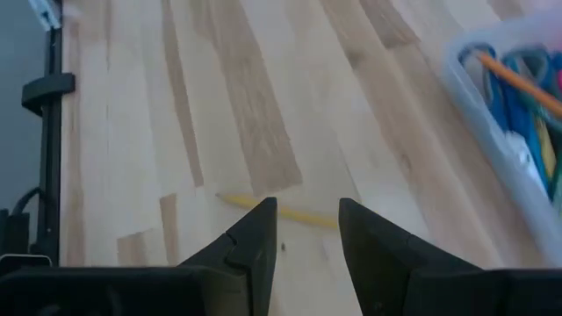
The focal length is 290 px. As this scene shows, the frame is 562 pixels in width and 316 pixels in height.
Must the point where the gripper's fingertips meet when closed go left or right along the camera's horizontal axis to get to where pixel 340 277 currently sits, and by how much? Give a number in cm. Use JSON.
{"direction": "right", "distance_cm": 3.8}

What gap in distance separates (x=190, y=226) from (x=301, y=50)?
221 mm

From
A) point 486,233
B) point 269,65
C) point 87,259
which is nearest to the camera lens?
point 486,233

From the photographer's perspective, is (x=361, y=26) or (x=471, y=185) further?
(x=361, y=26)

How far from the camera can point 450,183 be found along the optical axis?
0.823ft

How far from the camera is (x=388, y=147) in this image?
268 mm

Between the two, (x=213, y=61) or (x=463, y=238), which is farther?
(x=213, y=61)

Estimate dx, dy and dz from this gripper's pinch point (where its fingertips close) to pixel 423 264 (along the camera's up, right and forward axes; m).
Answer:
(-0.003, 0.019, -0.050)

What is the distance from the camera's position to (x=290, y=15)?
341 millimetres

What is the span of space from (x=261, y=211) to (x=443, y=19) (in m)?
0.345

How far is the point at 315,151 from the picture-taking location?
27.3 cm

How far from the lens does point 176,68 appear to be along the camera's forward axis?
327mm

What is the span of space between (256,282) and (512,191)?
0.264m

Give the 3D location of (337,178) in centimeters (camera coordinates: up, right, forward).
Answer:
(-1.7, 5.2, 26.2)

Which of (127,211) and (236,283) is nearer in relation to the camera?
(236,283)

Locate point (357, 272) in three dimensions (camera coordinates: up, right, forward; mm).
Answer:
(-34, 23, 86)

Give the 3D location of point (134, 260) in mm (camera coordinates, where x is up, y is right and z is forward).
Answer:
(-89, -130, 251)

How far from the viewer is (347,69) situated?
305 millimetres

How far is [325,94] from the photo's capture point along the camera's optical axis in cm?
29.6

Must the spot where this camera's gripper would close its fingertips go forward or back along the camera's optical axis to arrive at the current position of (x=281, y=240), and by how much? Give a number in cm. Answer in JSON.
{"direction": "forward", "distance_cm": 13.7}

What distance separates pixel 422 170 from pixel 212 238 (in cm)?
19.9

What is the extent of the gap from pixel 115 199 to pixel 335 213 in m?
0.210

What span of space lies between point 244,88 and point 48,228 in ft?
0.772

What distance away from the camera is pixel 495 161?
243mm

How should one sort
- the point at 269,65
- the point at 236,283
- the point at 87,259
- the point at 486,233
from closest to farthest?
the point at 236,283
the point at 486,233
the point at 87,259
the point at 269,65

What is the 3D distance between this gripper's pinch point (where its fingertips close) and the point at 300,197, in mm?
150

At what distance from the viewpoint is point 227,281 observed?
43mm
